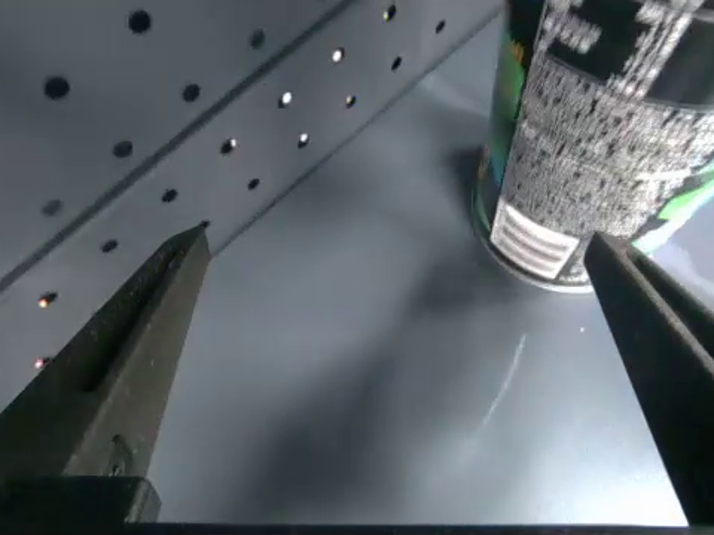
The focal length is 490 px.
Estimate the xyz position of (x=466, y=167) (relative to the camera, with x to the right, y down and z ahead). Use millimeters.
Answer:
(43, -39, 193)

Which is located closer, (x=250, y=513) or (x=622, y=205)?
(x=622, y=205)

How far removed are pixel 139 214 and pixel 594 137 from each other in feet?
0.421

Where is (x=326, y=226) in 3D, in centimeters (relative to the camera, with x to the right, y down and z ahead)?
(-1.2, -1.6, 19.2)

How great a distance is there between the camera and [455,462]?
0.513ft

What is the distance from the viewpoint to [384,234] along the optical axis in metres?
0.188

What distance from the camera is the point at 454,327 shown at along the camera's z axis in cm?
17.2

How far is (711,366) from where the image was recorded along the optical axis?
80mm

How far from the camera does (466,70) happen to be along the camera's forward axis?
0.688ft

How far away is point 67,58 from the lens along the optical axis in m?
0.109

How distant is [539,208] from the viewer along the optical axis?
0.123 m

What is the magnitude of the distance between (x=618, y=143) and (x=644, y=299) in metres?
0.032

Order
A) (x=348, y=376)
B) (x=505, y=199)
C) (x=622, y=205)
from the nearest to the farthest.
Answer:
1. (x=622, y=205)
2. (x=505, y=199)
3. (x=348, y=376)

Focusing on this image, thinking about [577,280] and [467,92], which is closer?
[577,280]

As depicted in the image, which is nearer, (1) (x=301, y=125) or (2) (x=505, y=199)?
(2) (x=505, y=199)

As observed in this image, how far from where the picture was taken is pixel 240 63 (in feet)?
0.461

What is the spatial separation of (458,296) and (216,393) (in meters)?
0.093

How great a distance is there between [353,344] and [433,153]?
8.2 centimetres

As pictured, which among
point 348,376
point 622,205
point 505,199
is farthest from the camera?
point 348,376

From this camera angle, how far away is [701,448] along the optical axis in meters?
0.081

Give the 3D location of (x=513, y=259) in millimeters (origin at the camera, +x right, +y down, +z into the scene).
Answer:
(51, -3, 160)

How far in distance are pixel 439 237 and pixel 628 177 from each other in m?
0.091

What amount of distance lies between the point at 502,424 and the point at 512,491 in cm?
2.0
